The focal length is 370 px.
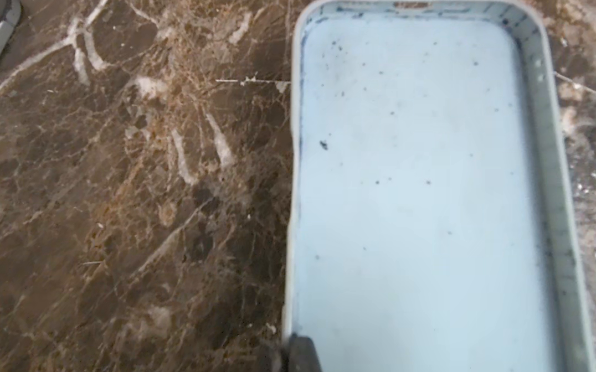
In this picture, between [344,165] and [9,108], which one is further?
[9,108]

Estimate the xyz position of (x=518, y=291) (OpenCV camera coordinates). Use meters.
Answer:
(0.072, 0.031, 0.128)

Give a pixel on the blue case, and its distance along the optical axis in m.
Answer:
[421, 217], 0.131 m

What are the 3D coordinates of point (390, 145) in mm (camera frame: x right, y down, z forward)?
(33, -14, 135)

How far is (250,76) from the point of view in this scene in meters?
0.15

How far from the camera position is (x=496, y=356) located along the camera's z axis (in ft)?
0.41

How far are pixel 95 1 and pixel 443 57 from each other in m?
0.16

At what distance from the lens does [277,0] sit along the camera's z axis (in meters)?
0.16

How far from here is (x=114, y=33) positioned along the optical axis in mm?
164

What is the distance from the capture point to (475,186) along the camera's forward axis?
13.4 cm

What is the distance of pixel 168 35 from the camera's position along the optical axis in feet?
0.53

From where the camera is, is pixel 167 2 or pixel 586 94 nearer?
pixel 586 94

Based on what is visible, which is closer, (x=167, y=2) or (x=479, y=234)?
(x=479, y=234)

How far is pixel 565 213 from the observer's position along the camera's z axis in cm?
12.8

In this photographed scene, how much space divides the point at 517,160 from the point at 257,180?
0.10 metres

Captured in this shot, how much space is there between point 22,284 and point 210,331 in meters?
0.08

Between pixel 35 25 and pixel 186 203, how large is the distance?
0.12m

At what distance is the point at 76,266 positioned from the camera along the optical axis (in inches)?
5.79
